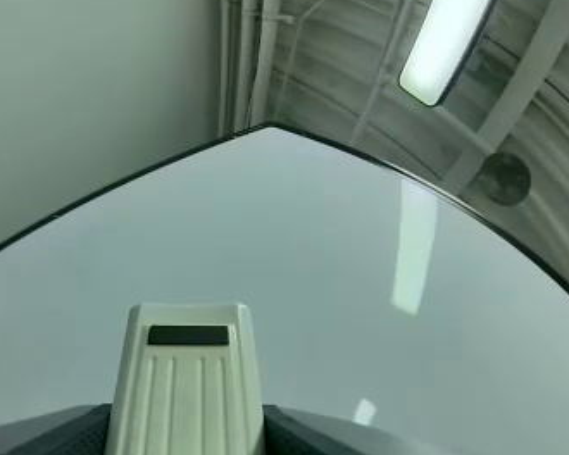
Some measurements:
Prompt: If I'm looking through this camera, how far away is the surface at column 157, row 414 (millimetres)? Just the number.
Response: 63

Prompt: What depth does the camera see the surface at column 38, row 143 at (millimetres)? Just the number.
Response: 1110

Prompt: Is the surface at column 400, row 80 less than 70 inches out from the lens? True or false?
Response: true

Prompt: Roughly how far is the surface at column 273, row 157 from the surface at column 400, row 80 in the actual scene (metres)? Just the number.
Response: 1.010

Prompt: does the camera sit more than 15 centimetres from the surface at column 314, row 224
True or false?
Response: true

